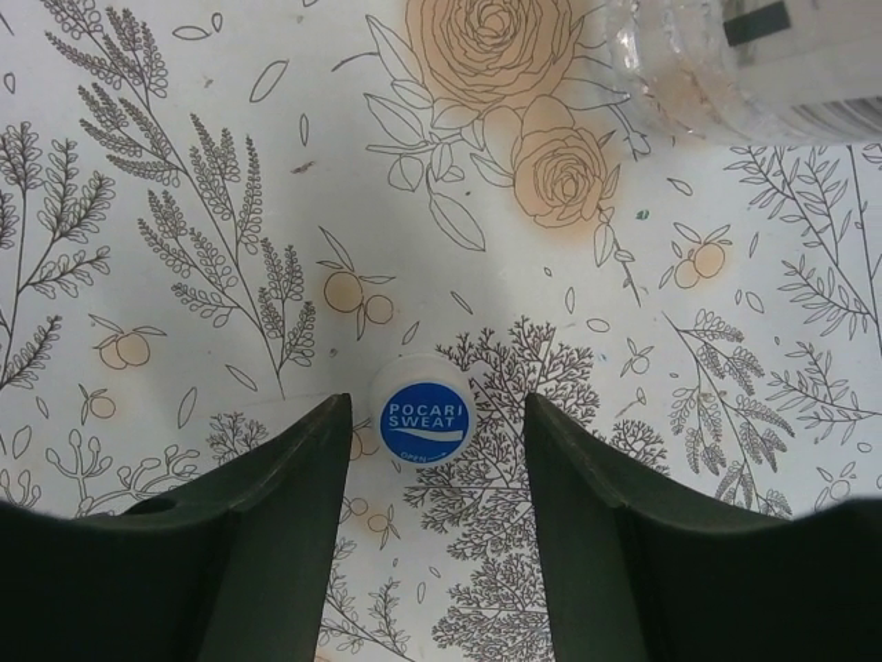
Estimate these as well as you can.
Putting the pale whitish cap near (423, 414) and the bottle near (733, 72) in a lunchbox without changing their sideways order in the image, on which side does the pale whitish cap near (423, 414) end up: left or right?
Left
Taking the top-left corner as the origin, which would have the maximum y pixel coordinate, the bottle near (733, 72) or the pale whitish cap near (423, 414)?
The pale whitish cap
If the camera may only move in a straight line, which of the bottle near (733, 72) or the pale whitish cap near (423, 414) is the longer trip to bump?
The pale whitish cap
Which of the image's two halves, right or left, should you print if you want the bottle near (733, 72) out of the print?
Left
